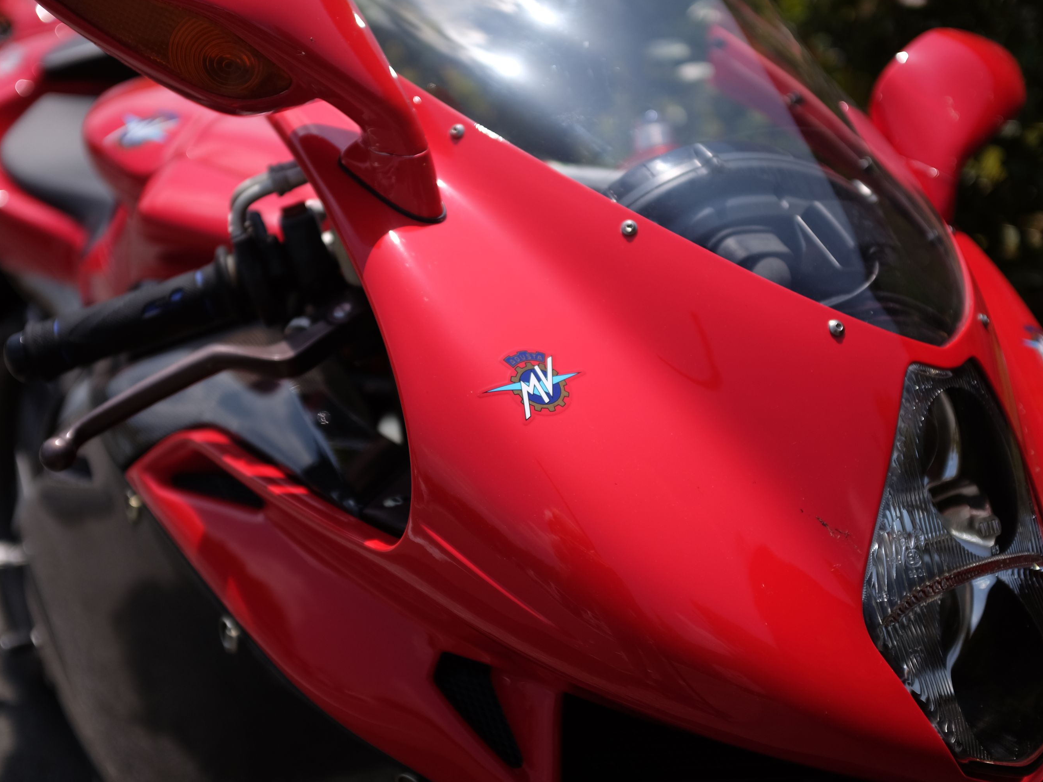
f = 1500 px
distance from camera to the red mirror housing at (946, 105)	961 mm
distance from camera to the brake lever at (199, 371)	781 mm
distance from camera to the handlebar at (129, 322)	801 mm
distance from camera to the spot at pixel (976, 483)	761 mm
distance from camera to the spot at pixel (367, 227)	743 mm
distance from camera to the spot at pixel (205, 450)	814 mm
